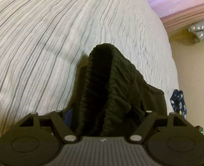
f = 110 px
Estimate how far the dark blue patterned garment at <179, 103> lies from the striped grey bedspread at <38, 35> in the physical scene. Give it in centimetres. 72.7 centimetres
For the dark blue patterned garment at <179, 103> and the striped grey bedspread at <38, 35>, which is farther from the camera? the dark blue patterned garment
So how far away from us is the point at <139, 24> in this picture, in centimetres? 44.4 centimetres
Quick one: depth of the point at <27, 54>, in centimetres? 10.7 centimetres
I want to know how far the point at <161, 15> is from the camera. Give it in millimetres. 1460 millimetres
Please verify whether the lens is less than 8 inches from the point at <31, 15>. yes
